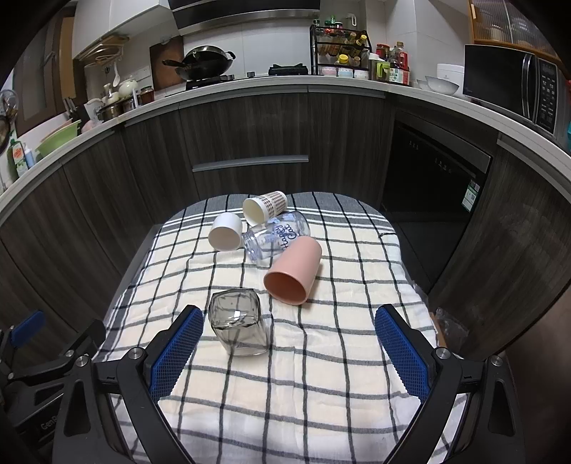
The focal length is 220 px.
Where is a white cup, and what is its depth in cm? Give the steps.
Position in the image: (226, 231)
Opposite edges: (225, 212), (225, 251)
Apparent span = 251 − 212 = 39 px
Actual span ≈ 8.0 cm
Distance from the camera = focal length × actual span ÷ apparent span = 220 × 8.0 ÷ 39 = 45.1 cm
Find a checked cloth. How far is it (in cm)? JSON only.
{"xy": [286, 375], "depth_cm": 26.1}
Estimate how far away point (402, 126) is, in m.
0.758
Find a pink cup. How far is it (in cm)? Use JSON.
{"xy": [294, 270], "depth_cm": 31.7}
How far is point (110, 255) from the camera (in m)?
0.805
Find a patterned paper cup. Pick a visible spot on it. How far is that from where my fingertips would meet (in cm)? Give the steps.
Where the fingertips would meet: pixel (291, 305), depth ≈ 12.9 cm
Patterned paper cup: pixel (266, 206), depth ≈ 46.9 cm
Forward = object depth − fingertip depth = 46.9 − 12.9 = 34.0 cm
Right of the fingertips ≈ -5.1 cm
Down from the fingertips ≈ -12.0 cm
Distance = √(forward² + right² + down²) = √(34.0² + (-5.1)² + (-12.0)²) = 36.4 cm
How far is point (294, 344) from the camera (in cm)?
29.6
